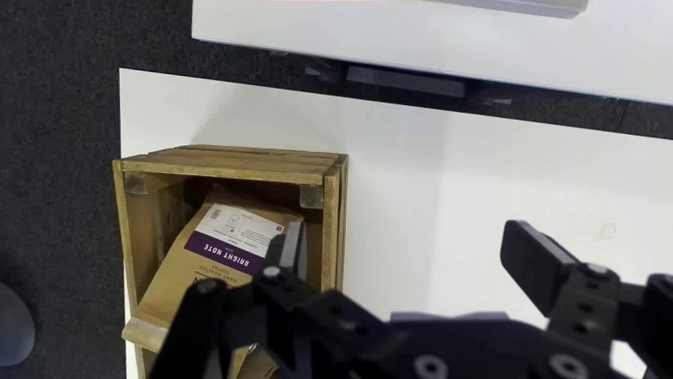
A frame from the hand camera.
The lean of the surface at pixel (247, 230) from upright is 45 deg.
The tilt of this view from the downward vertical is 16 deg.
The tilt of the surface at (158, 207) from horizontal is 90 deg.
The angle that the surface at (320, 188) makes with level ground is 3 deg.
